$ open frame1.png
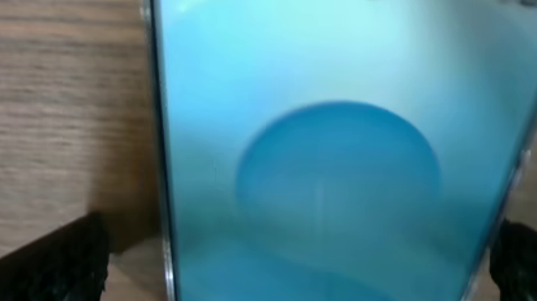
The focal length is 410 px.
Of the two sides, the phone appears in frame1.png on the right.
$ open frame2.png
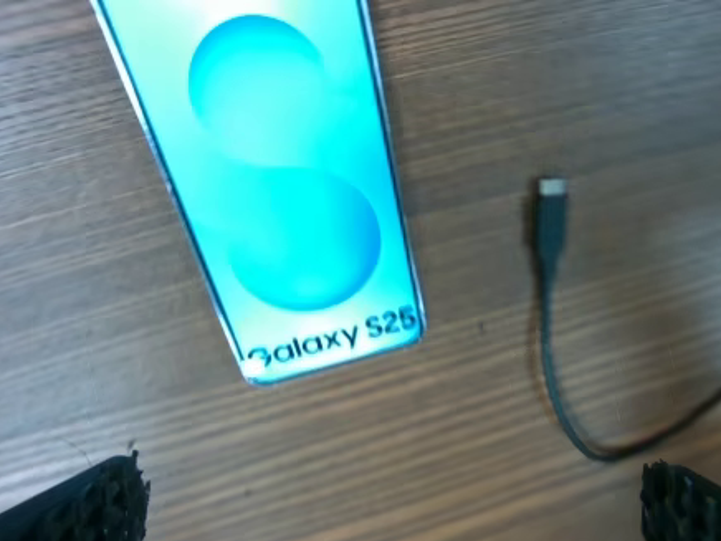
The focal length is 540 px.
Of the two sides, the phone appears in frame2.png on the left.
